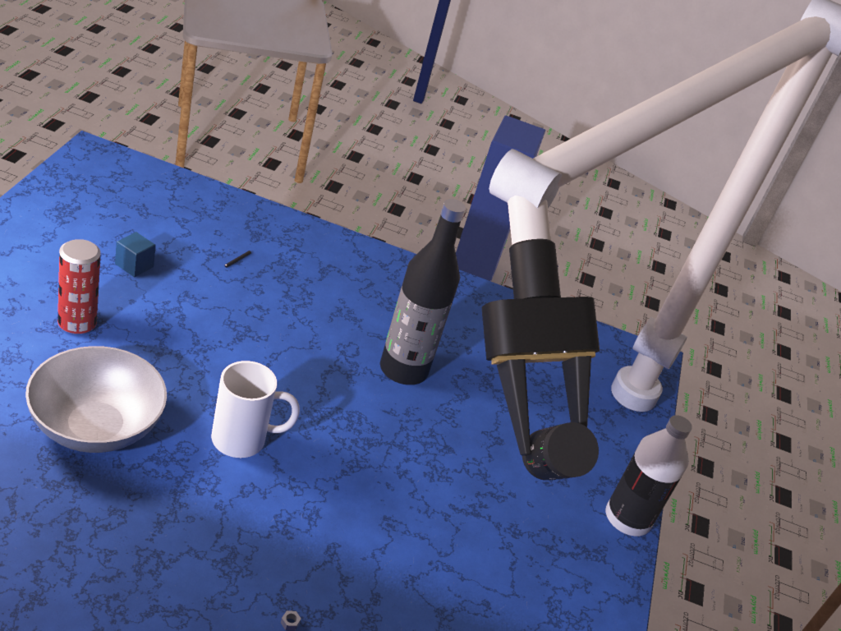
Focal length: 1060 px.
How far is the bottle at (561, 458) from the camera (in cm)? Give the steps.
True size ≈ 5.3 cm
Edges: (555, 426), (565, 477)
Size in the image = √((565 - 555)² + (477 - 426)²) = 52 px
Depth = focal length × true size / size in the image = 1060 × 5.3 / 52 = 108.0 cm
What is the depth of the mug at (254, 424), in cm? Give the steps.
True size ≈ 12.1 cm
Edges: (250, 456), (264, 366)
Size in the image = √((264 - 250)² + (456 - 366)²) = 91 px
Depth = focal length × true size / size in the image = 1060 × 12.1 / 91 = 140.9 cm
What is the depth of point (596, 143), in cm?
119.9
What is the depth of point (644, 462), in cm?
138.0
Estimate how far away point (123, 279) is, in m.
1.602
